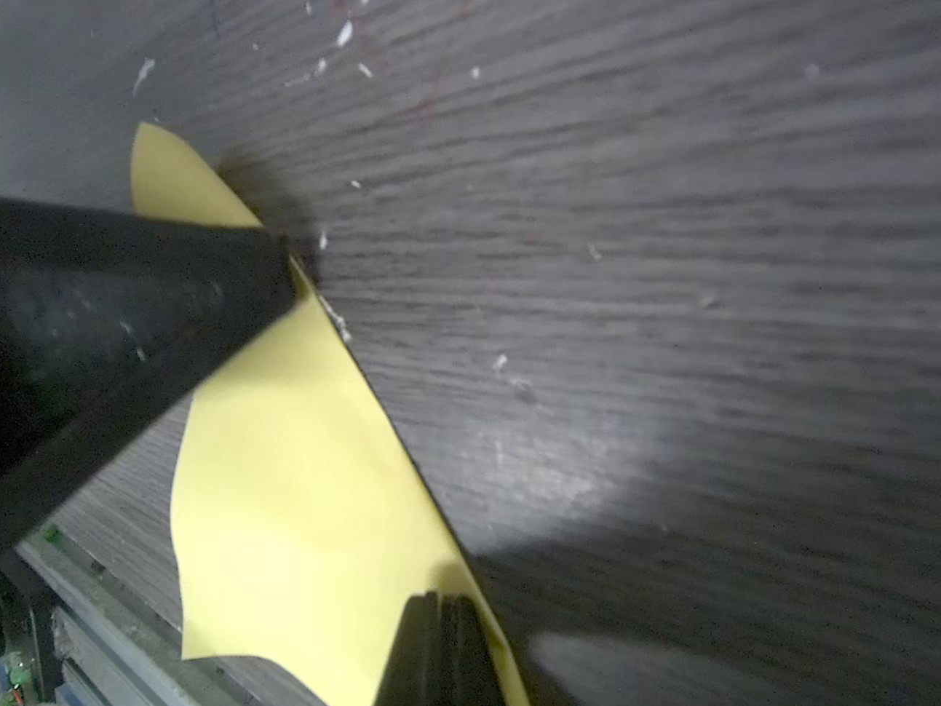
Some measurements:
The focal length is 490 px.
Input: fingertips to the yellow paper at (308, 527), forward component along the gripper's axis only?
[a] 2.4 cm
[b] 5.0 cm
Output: [a]
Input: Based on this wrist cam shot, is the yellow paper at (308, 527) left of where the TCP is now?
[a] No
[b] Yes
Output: [b]
